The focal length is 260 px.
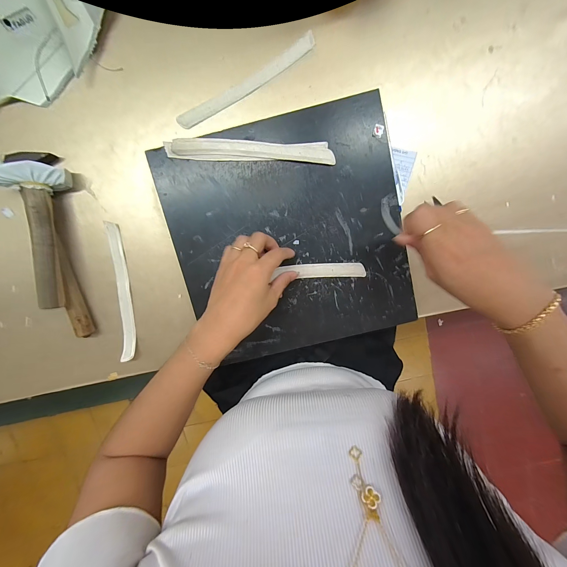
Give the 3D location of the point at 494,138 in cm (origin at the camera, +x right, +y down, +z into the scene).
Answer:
(28.2, -19.3, 34.0)

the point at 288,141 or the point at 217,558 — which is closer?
the point at 217,558

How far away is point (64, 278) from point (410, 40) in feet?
1.827

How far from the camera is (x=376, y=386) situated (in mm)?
369

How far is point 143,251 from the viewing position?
0.364 meters

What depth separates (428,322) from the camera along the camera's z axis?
114.1 centimetres

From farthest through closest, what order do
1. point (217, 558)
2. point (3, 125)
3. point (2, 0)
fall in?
point (3, 125)
point (2, 0)
point (217, 558)

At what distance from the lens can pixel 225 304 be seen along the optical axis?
0.882 feet

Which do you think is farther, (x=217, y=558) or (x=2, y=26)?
(x=2, y=26)

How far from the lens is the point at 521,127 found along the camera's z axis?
340mm

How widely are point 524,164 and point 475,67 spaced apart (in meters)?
0.144

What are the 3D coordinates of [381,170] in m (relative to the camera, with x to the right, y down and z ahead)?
(0.126, -0.145, 0.328)

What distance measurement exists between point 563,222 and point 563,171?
7.1 cm

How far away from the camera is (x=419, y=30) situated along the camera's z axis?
0.327m

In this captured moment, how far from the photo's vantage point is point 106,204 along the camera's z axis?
357 mm

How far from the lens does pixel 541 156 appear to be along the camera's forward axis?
1.148ft

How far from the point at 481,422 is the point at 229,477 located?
1.325 metres

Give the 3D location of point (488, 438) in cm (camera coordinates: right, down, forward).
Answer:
(85.6, 64.8, 106.4)

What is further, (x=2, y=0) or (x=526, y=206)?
(x=526, y=206)

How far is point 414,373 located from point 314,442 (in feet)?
3.781

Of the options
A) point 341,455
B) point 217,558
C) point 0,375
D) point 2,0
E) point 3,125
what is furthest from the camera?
point 0,375

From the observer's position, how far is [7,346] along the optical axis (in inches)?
15.35

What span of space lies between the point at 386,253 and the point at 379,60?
0.247 m
